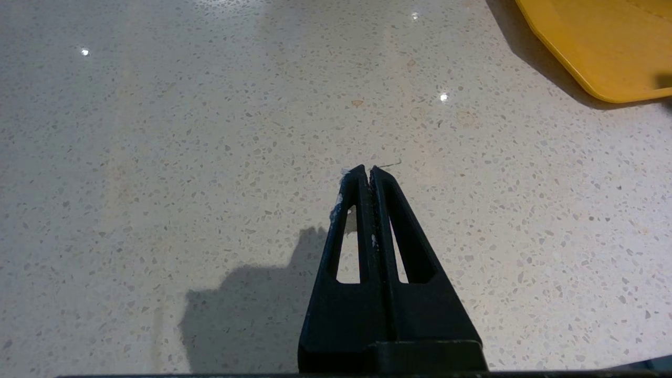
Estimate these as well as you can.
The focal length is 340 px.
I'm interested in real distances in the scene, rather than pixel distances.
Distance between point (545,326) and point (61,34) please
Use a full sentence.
The segment joining point (545,326) and point (61,34) has a length of 0.433 meters.
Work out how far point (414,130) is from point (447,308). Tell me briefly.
The estimated distance from point (447,308) to point (414,130) is 0.199 meters.
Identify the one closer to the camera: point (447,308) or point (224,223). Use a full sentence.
Between point (447,308) and point (224,223), the one that comes first in depth is point (447,308).
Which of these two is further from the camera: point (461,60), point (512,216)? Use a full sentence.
Between point (512,216) and point (461,60), the one that lies farther from the camera is point (461,60).
